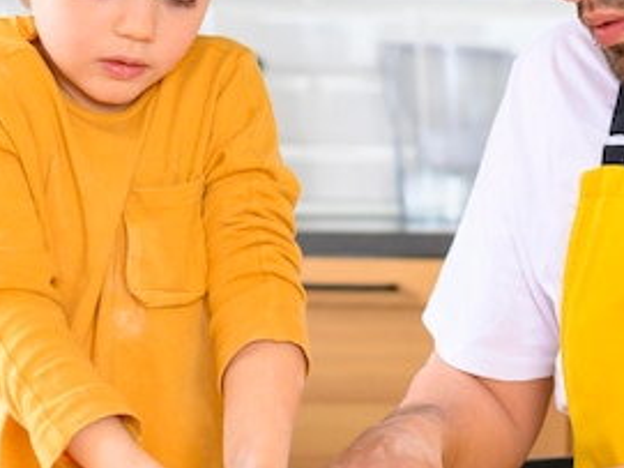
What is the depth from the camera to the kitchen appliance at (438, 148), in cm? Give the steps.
Opposite edges: (443, 43), (443, 230)
Real size across the line of sight ~ 32.3 cm
Size in the image = 230 - 43 = 187 px
Focal length ~ 1930 px
Depth = focal length * real size / size in the image = 1930 * 32.3 / 187 = 333.4 cm
